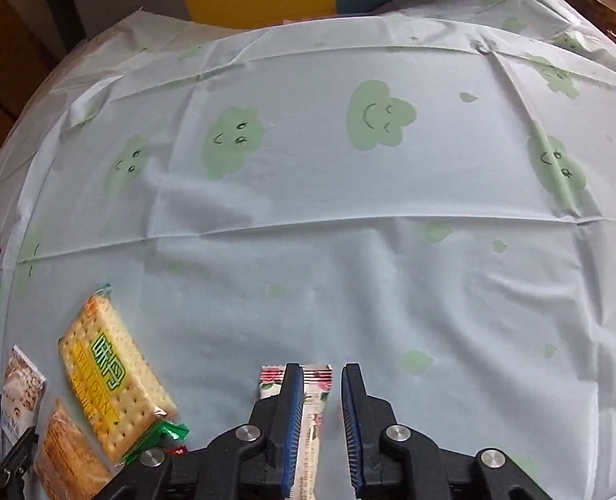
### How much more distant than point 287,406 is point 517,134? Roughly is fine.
0.08 m

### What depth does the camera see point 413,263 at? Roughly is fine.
0.15 m

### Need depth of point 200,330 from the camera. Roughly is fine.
0.15 m

